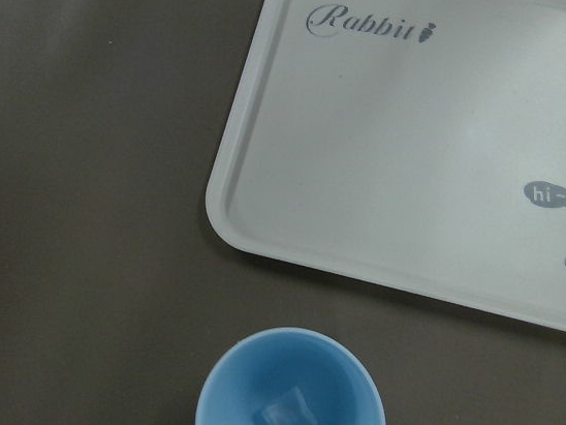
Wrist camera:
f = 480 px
Operator: Can you tell how far the point at (532, 387) is from the camera?
[a] 26.4 cm
[b] 12.0 cm
Robot: [a] 26.4 cm
Operator: depth from camera for the point at (196, 212)
[a] 58.9 cm
[b] 30.5 cm
[c] 113.7 cm
[d] 219.6 cm
Robot: [b] 30.5 cm
Operator: The point at (522, 201) and the point at (205, 255): distance?
[a] 42.3 cm
[b] 19.7 cm
[c] 9.2 cm
Robot: [b] 19.7 cm
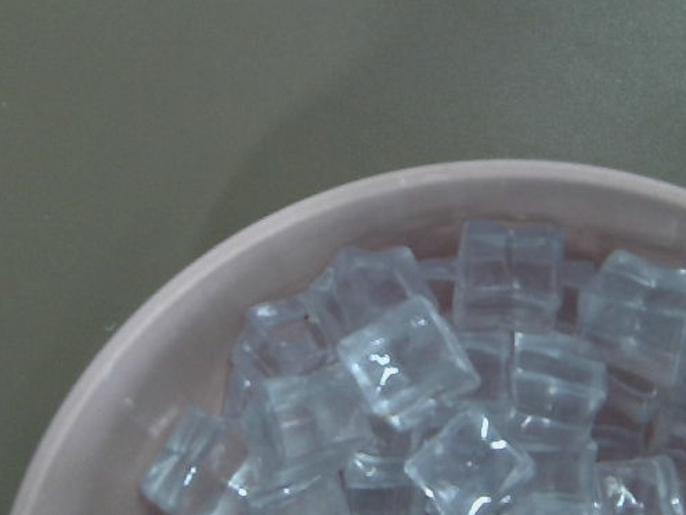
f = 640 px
Operator: Can you tell how far the point at (299, 244) is from the camera?
[a] 26.1 cm
[b] 13.7 cm
Robot: [b] 13.7 cm
Operator: depth from camera for the point at (256, 60)
[a] 22.4 cm
[b] 41.3 cm
[c] 76.1 cm
Robot: [a] 22.4 cm
Operator: The point at (452, 395) and the point at (256, 60): distance?
[a] 13.5 cm
[b] 29.1 cm
[c] 134.3 cm
[d] 62.5 cm
Robot: [a] 13.5 cm
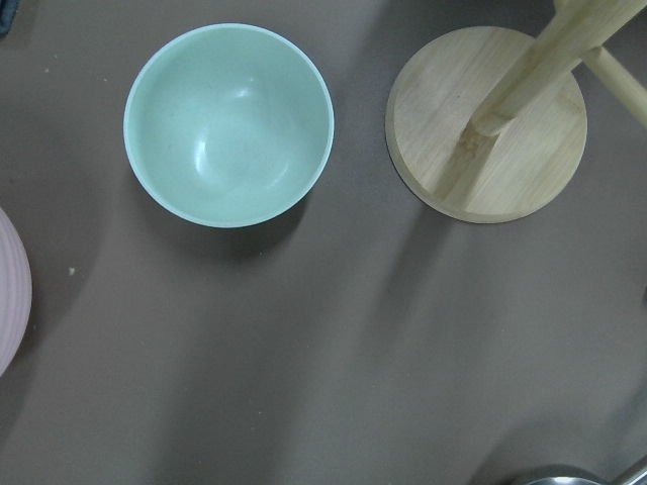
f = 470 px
Operator: Can you tell how far the point at (273, 43) is from the camera?
[a] 14.5 cm
[b] 30.9 cm
Robot: [b] 30.9 cm
Operator: depth from camera for the point at (620, 282)
[a] 23.8 cm
[b] 34.9 cm
Robot: [b] 34.9 cm
Operator: The point at (620, 282) and the point at (437, 321): distance?
[a] 8.7 cm
[b] 22.8 cm
[c] 14.1 cm
Robot: [c] 14.1 cm
